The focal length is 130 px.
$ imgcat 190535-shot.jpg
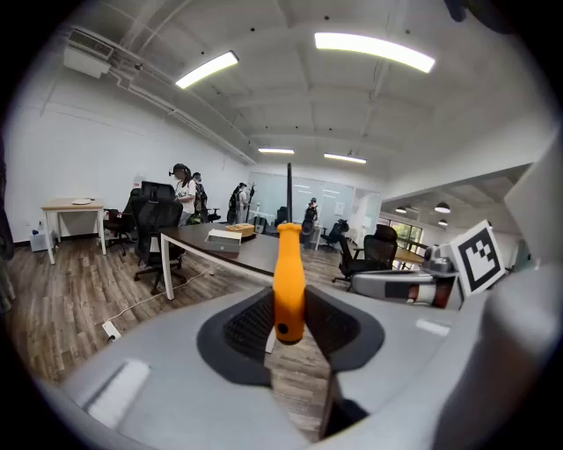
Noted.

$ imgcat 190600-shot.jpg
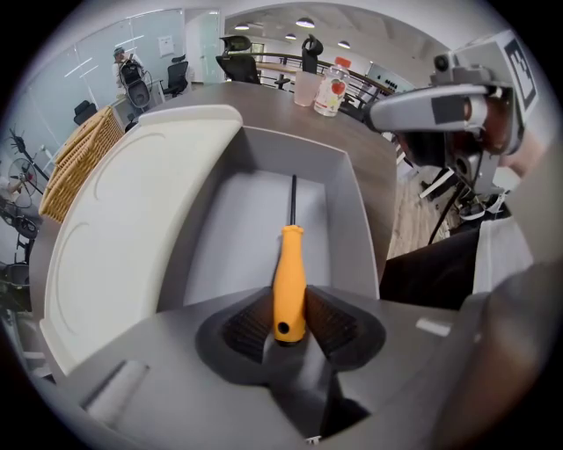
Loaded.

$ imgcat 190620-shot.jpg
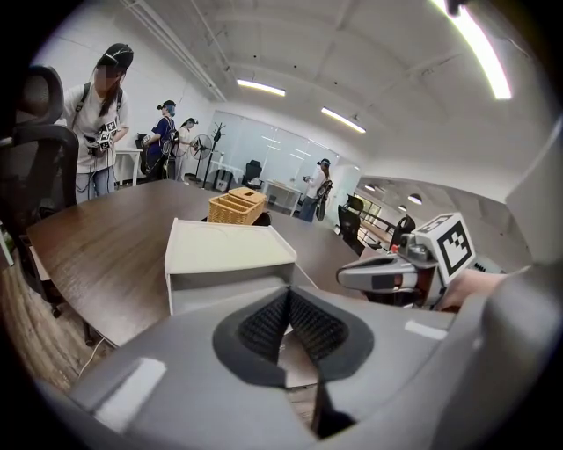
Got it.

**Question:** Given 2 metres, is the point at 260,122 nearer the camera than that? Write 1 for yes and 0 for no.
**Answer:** 0

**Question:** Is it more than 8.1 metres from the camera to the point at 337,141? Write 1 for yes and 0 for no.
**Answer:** 0

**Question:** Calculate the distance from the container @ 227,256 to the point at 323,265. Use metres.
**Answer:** A straight line from the container @ 227,256 to the point at 323,265 would be 0.33 metres long.

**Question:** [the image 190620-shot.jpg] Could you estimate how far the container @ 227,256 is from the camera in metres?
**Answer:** The distance between the camera and the container @ 227,256 comes out to 0.22 metres.

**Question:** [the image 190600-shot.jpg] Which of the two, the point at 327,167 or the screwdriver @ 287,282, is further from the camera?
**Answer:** For the point at 327,167 versus the screwdriver @ 287,282, the deeper object is the point at 327,167.

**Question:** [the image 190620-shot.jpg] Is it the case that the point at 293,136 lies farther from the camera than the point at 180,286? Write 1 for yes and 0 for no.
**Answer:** 1

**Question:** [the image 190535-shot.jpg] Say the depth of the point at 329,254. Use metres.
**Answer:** The picture puts the point at 329,254 at a depth of 3.56 metres.

